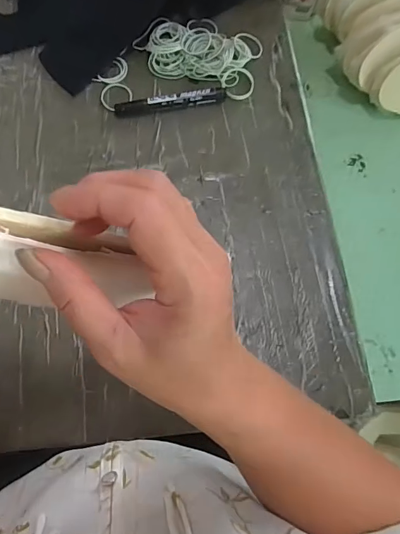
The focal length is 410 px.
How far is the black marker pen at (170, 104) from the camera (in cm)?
52.2
